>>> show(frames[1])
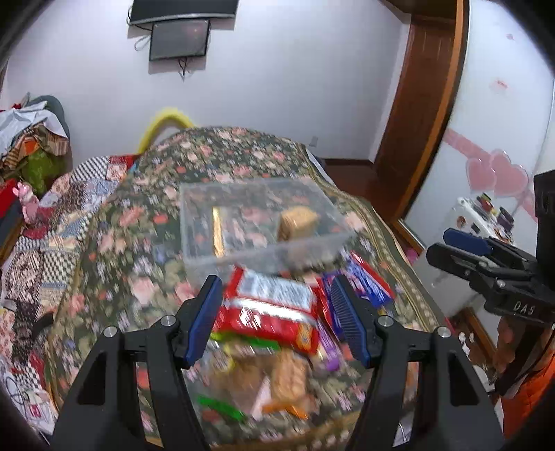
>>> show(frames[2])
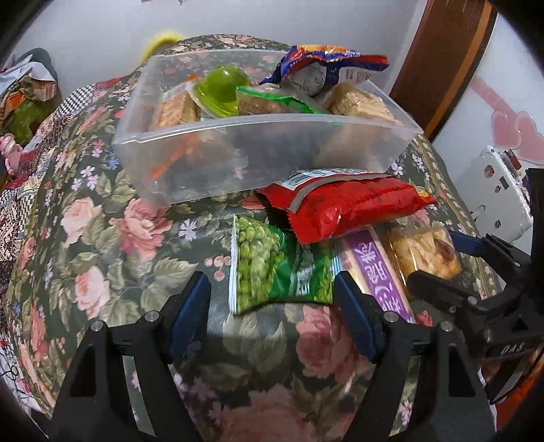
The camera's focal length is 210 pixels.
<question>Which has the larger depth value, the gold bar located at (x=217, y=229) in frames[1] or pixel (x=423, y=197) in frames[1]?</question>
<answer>Pixel (x=423, y=197) in frames[1].</answer>
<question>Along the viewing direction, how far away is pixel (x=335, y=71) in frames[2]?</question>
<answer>0.123 m.</answer>
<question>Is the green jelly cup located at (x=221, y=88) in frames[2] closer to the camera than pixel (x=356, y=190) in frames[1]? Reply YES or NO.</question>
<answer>YES.</answer>
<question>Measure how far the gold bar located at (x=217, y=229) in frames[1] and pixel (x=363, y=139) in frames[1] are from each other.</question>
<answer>2.258 m.</answer>
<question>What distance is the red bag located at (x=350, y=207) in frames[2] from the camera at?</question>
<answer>0.100 m.</answer>
